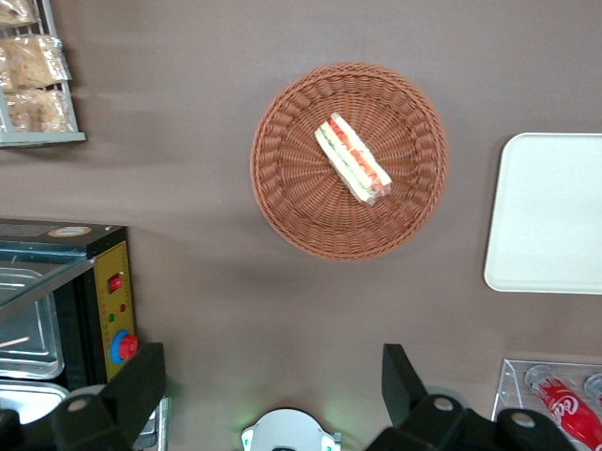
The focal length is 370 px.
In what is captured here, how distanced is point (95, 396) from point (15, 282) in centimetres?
53.3

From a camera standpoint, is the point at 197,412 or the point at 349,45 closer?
the point at 349,45

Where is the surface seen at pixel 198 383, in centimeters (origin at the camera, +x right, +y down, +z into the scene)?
(-20.3, 31.6, 73.2)

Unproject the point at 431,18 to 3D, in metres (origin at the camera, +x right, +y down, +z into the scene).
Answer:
(0.191, -0.302, 0.540)

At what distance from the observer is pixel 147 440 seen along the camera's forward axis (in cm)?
69.4

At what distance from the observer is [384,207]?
0.600 m

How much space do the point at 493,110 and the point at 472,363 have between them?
1.474 feet

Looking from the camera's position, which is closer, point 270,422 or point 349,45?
point 349,45

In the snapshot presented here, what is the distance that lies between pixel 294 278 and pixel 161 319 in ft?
0.884

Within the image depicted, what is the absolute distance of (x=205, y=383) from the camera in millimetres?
731

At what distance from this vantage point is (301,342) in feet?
2.268

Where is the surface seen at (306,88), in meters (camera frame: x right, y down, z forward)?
(0.008, -0.197, 0.532)

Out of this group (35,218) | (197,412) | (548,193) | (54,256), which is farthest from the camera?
(197,412)

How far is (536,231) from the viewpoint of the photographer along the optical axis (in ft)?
1.984

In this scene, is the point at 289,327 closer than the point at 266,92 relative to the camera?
No

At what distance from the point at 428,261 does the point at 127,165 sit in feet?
1.773

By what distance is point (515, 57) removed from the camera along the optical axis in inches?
21.41

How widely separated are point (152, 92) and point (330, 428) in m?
0.707

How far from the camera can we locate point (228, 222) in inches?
25.27

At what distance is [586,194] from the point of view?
1.916 ft

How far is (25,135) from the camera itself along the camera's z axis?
541 mm

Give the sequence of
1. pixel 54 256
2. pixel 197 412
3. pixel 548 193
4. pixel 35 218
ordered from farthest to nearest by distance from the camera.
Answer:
pixel 197 412 > pixel 35 218 > pixel 548 193 > pixel 54 256

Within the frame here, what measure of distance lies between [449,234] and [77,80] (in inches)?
25.96
